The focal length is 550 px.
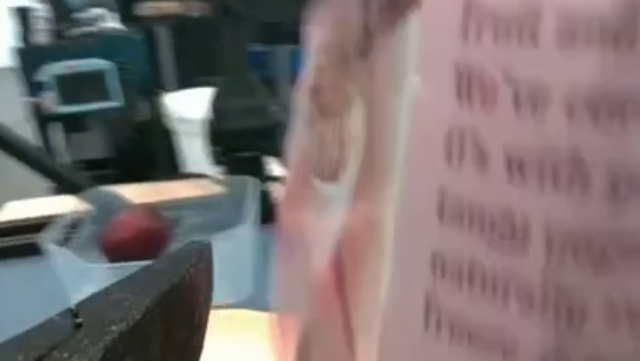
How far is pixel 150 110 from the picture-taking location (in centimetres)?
263.9

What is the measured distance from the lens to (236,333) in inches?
17.20

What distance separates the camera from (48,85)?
94.07 inches

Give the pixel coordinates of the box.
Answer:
(566, 164)

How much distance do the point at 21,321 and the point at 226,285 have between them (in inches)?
7.96

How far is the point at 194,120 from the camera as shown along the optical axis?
2211mm

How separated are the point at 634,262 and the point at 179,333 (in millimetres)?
66

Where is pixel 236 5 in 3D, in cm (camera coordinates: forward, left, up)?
(24.1, 3.7, 7.8)

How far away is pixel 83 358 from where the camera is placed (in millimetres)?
61

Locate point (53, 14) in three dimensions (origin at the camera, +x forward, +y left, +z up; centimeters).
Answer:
(259.4, 129.6, 80.6)

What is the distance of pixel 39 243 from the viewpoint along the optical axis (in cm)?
63.5

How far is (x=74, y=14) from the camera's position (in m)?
2.597

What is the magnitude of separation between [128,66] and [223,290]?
223.8 centimetres

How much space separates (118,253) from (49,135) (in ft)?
7.580

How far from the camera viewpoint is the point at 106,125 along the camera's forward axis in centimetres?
261.8
